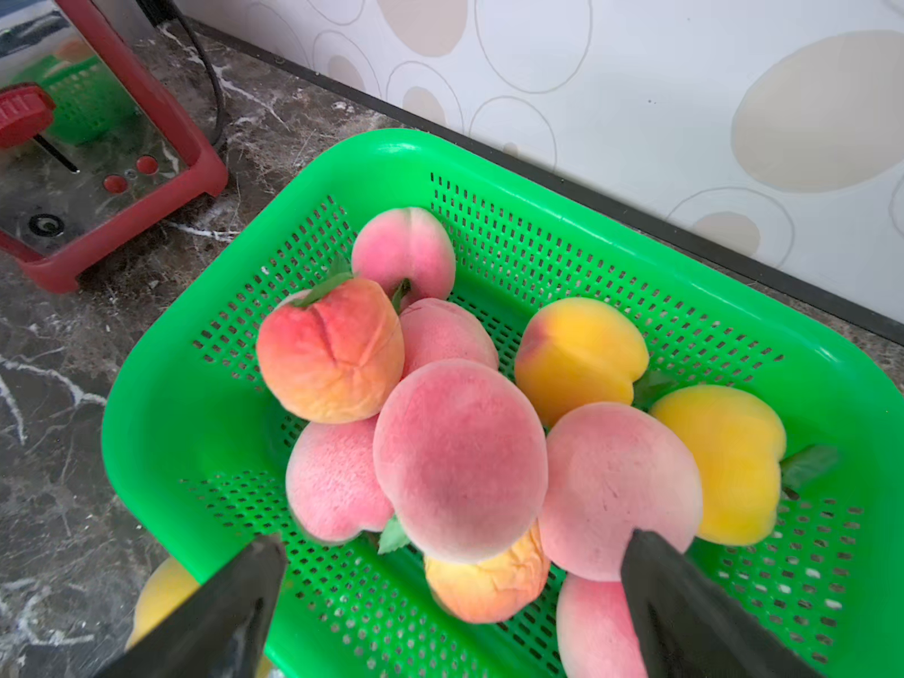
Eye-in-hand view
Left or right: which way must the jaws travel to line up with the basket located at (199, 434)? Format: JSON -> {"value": "left"}
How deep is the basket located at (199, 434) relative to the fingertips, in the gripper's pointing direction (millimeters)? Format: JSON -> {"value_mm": 124}
